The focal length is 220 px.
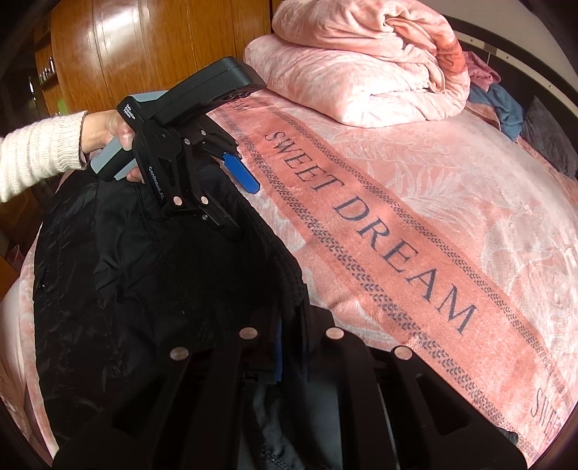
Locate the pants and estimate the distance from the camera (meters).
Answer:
(145, 282), 0.170 meters

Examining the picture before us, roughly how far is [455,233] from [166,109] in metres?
0.330

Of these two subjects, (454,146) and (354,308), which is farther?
(454,146)

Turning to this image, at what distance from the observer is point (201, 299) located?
16.3 centimetres

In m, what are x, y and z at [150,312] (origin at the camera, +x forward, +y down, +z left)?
(0.151, 0.064, 0.118)

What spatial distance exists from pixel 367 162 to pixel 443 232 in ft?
0.529

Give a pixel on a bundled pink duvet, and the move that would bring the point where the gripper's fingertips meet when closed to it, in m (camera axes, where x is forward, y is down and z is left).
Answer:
(361, 65), offset (0.215, -0.396, -0.148)

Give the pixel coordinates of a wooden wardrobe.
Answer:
[126,47]

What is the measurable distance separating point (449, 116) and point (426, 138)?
0.311 meters

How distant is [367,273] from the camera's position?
0.651 ft

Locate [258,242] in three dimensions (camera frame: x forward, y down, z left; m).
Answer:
(0.167, 0.004, 0.025)

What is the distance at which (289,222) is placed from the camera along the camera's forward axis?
24.2cm

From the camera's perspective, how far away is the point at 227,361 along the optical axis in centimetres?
6.1

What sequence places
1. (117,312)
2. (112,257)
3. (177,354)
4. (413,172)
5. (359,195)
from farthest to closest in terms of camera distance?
(413,172), (359,195), (112,257), (117,312), (177,354)

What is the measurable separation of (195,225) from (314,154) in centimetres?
21.7

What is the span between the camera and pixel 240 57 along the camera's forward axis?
4.909 feet

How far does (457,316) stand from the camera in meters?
0.161

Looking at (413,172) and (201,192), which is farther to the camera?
(413,172)

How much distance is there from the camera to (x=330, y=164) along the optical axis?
31.6 centimetres

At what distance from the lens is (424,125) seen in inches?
17.14
